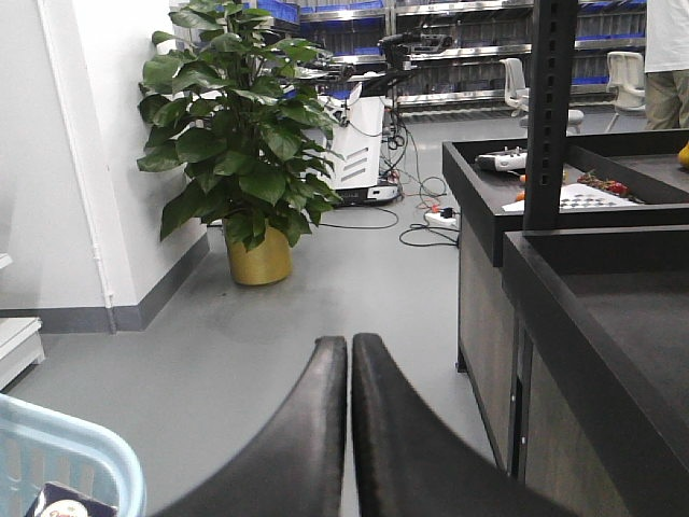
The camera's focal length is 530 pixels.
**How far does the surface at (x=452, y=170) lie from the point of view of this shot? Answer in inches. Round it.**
58 in

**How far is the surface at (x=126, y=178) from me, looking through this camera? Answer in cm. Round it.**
210 cm

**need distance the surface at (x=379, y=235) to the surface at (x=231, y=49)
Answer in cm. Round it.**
145 cm

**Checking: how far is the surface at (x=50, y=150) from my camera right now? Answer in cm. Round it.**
194 cm

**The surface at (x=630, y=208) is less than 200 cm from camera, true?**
yes

